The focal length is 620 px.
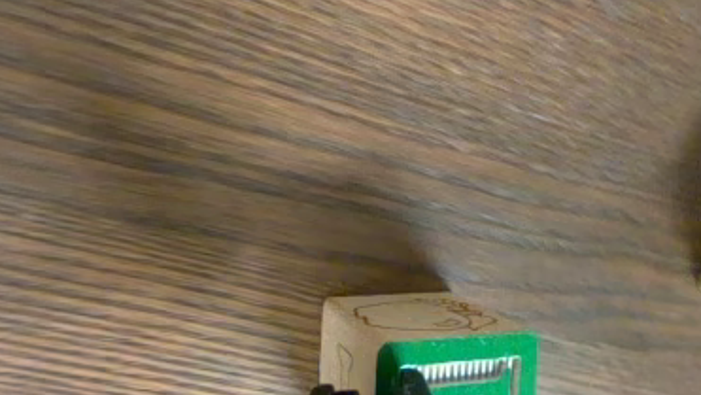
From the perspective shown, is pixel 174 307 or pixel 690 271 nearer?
pixel 174 307

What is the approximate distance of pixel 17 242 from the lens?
0.347ft

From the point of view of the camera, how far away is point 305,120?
120 mm

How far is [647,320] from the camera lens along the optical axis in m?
0.152

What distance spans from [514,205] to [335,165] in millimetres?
43

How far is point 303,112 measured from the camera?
0.394 ft

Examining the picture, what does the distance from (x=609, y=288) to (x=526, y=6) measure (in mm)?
69

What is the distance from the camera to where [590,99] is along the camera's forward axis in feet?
0.462

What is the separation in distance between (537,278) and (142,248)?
8.6cm

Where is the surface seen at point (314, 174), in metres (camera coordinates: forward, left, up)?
(0.122, 0.007, 0.004)

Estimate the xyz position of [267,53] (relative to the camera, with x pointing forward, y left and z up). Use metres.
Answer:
(0.117, 0.016, 0.027)

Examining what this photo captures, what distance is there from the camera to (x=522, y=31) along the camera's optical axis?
0.134 metres

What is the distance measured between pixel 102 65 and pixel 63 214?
1.07 inches

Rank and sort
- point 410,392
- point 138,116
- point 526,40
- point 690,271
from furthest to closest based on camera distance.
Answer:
1. point 690,271
2. point 526,40
3. point 138,116
4. point 410,392

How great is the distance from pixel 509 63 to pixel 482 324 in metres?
0.059

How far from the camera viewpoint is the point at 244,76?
0.116 metres

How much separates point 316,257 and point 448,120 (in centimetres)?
4.0

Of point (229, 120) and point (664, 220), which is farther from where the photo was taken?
point (664, 220)

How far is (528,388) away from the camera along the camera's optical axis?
10.4 centimetres

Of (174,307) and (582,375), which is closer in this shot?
(174,307)

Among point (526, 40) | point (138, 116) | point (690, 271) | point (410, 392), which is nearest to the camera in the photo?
point (410, 392)

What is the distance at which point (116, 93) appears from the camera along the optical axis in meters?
0.109

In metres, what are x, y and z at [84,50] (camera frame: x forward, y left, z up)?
(0.107, 0.047, 0.026)
